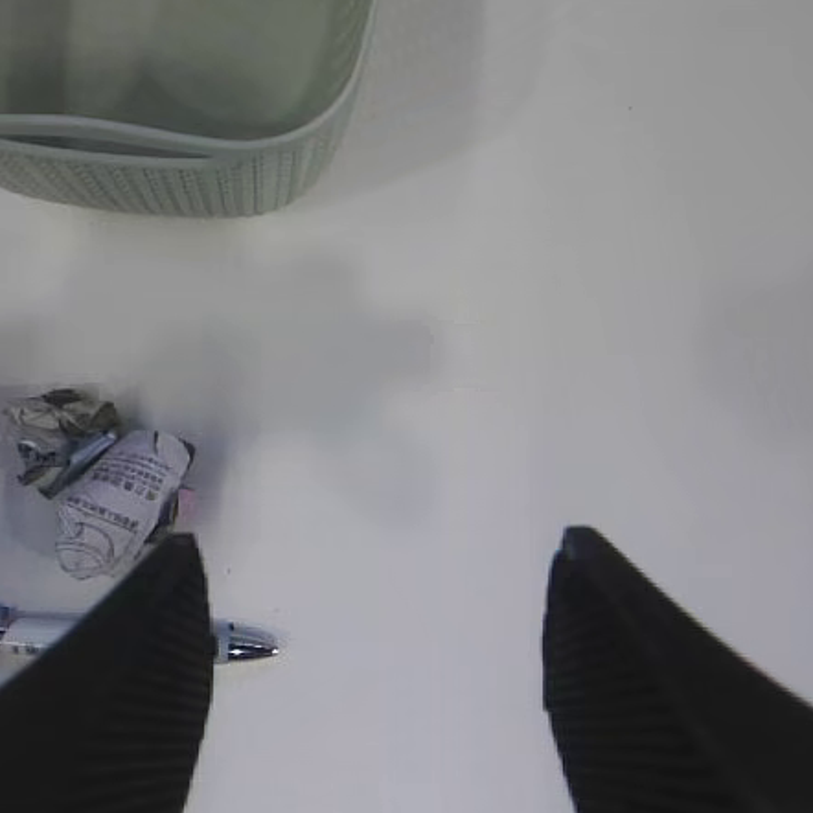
range to the pen at [11, 626] from gripper tips - 22.1 centimeters
